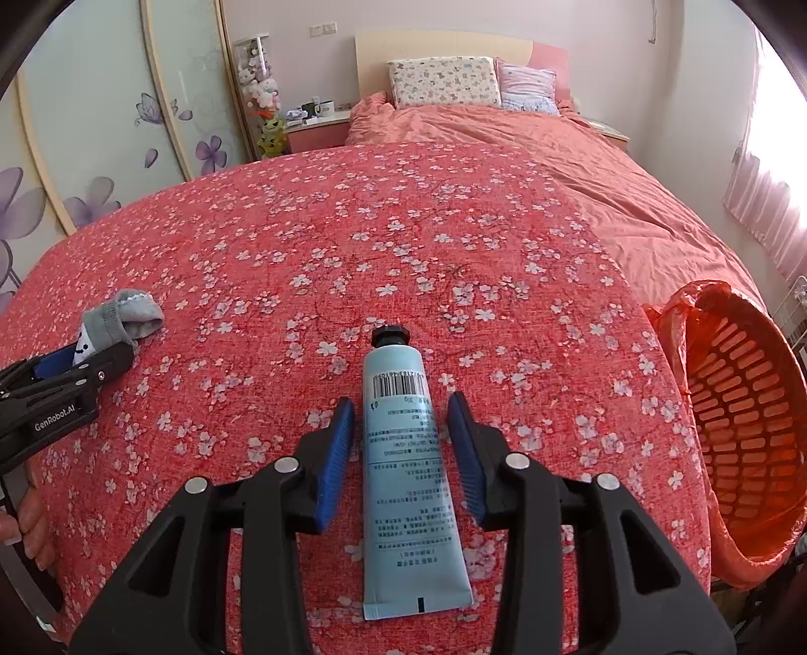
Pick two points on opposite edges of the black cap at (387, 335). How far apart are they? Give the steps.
Actual size ≈ 1.6 cm
Edge pixels: (371, 337), (409, 333)
Apparent size = √((409 − 371)² + (337 − 333)²) = 38 px
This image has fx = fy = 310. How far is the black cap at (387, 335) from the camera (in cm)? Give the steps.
Distance = focal length × actual size / apparent size = 310 × 1.6 / 38 = 13.1 cm
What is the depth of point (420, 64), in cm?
130.7
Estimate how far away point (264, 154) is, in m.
1.682
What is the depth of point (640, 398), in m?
0.116
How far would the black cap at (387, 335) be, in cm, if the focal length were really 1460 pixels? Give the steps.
Distance = focal length × actual size / apparent size = 1460 × 1.6 / 38 = 61.5 cm
